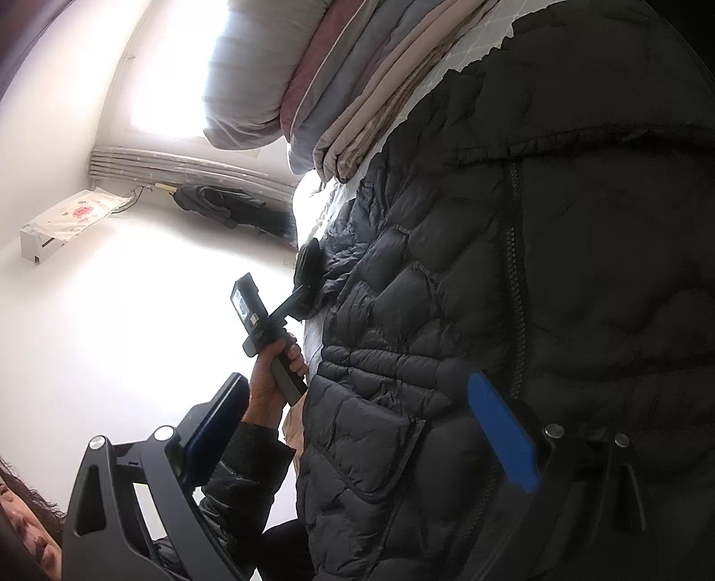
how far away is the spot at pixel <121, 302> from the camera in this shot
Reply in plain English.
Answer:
Somewhere near 1064 mm.
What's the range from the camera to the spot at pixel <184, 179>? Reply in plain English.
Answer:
It's about 1767 mm away.
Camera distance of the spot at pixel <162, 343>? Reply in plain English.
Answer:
1079 mm, roughly.
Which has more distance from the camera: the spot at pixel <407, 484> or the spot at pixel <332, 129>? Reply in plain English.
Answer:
The spot at pixel <332, 129>.
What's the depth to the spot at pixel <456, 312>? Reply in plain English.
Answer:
201 mm.
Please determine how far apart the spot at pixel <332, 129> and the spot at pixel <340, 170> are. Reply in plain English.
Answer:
They're about 104 mm apart.
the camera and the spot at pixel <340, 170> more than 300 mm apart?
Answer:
Yes.
